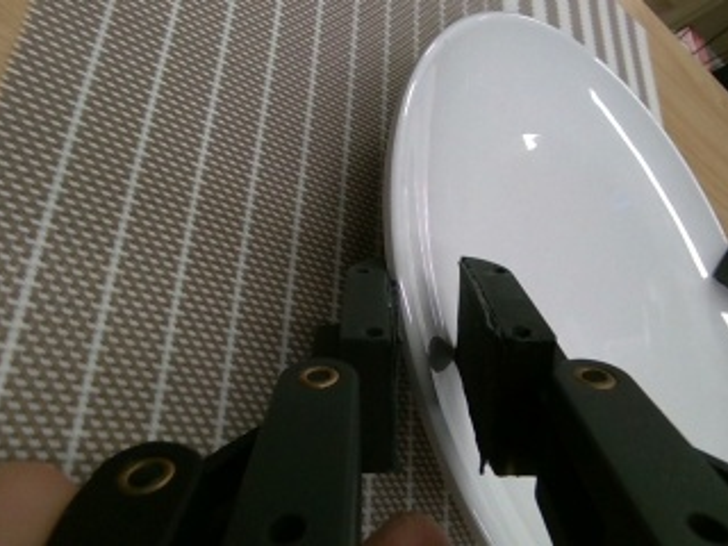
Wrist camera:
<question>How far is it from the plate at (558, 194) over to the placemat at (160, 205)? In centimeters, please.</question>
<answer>They're about 14.3 centimeters apart.</answer>
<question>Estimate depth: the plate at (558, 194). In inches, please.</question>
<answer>7.3 inches or so.</answer>
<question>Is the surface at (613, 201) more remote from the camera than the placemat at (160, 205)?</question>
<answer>Yes.</answer>
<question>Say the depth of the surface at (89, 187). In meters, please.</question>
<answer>Somewhere near 0.101 meters.</answer>
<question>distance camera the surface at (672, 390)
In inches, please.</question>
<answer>The camera is 7.2 inches from the surface at (672, 390).</answer>
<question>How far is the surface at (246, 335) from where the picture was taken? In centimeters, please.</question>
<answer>About 11.2 centimeters.</answer>
